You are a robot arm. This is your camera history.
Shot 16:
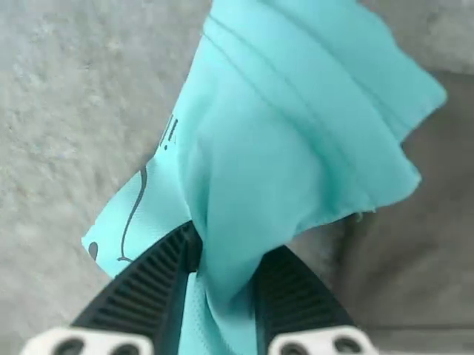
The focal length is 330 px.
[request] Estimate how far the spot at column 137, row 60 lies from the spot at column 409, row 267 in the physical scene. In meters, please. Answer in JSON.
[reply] {"value_m": 0.205}
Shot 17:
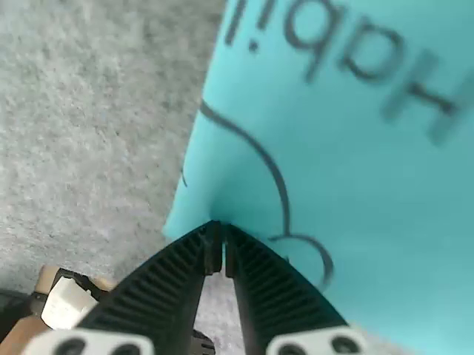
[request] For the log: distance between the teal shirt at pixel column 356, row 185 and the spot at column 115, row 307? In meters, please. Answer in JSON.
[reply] {"value_m": 0.079}
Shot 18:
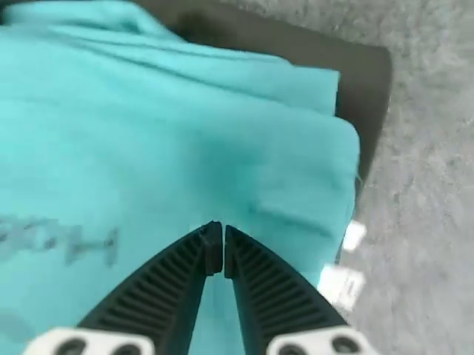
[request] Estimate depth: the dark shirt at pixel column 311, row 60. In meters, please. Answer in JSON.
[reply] {"value_m": 0.148}
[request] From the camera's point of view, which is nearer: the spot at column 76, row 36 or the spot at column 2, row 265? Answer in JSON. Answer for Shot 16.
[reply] {"value": "spot at column 76, row 36"}
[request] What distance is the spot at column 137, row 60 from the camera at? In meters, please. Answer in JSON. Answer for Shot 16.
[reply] {"value_m": 0.195}
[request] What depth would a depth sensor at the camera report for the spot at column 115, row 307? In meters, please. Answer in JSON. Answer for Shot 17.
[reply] {"value_m": 0.086}
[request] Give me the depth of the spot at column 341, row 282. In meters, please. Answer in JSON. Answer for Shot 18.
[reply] {"value_m": 0.185}
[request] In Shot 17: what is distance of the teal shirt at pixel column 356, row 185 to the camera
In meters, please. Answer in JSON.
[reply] {"value_m": 0.109}
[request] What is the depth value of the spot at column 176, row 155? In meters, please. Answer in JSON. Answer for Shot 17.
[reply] {"value_m": 0.154}
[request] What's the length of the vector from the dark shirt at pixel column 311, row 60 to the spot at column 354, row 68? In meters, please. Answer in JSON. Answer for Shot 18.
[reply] {"value_m": 0.021}
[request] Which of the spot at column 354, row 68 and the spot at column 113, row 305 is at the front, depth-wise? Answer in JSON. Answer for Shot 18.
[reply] {"value": "spot at column 113, row 305"}
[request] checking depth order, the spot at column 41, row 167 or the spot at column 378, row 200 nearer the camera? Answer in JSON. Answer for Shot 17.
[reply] {"value": "spot at column 378, row 200"}
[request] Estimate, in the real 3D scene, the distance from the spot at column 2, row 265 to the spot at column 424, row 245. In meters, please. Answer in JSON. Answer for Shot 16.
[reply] {"value_m": 0.283}
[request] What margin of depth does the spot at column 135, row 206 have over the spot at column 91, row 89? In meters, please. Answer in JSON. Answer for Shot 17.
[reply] {"value_m": 0.038}
